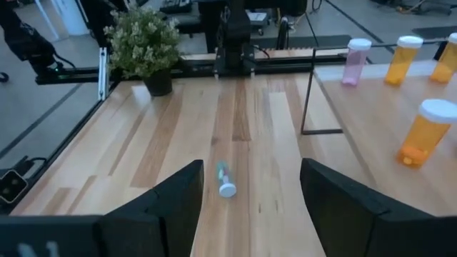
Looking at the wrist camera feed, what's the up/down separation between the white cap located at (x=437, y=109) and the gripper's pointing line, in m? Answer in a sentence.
Measured in the wrist cam image, the white cap located at (x=437, y=109)'s vertical distance from the end effector's aim line is 0.005 m up.
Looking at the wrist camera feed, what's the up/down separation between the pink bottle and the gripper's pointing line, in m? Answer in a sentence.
Measured in the wrist cam image, the pink bottle's vertical distance from the end effector's aim line is 0.053 m up.
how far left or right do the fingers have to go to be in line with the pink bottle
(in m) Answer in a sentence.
The side-to-side move that centers the gripper on the pink bottle is 0.158 m to the right.
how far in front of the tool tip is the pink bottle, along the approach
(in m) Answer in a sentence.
Measured along the approach axis, the fingertips are short of the pink bottle by 0.226 m.
